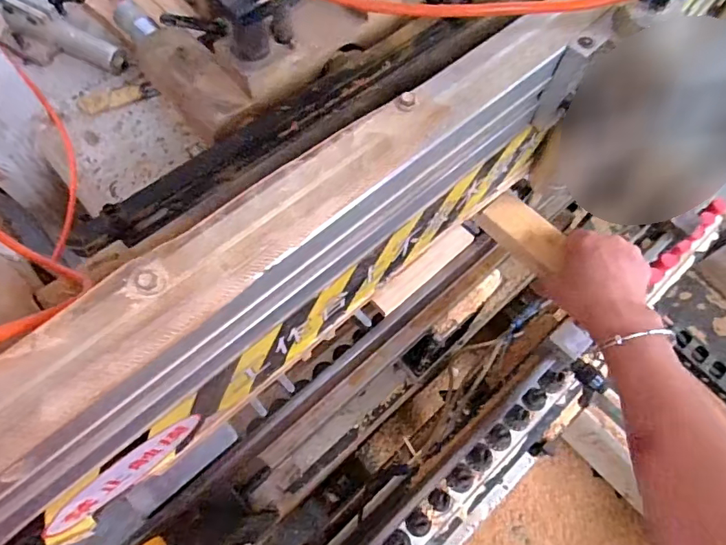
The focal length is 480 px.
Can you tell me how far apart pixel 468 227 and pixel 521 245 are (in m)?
0.058

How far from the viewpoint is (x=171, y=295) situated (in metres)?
0.220

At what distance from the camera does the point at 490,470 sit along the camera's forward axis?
54.2 centimetres

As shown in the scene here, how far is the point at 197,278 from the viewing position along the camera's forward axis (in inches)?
8.83

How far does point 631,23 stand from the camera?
0.307 meters

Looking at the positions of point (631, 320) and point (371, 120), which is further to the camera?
point (631, 320)

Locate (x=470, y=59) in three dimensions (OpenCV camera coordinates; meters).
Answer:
(0.066, -0.130, 0.292)

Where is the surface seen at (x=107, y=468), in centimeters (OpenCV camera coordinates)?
(-14.6, 11.2, 27.6)

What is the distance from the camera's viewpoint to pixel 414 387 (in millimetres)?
921

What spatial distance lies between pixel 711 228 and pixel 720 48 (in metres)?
0.875

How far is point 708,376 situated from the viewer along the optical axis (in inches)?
40.46

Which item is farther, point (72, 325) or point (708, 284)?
point (708, 284)

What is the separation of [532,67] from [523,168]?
16.2 cm

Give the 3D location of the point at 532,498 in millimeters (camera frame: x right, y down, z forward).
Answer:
(439, 586, 1249)

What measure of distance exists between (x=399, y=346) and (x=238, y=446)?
26.0 centimetres

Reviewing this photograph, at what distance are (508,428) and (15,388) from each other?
47.7 cm

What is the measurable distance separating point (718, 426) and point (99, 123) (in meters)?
0.791

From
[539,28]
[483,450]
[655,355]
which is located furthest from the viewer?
[483,450]

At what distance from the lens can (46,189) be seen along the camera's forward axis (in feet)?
2.576

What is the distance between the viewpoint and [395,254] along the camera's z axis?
0.372 m

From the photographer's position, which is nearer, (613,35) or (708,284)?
(613,35)

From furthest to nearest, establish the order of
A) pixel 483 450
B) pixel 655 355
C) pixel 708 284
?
pixel 708 284, pixel 483 450, pixel 655 355

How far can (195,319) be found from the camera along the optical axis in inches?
8.60
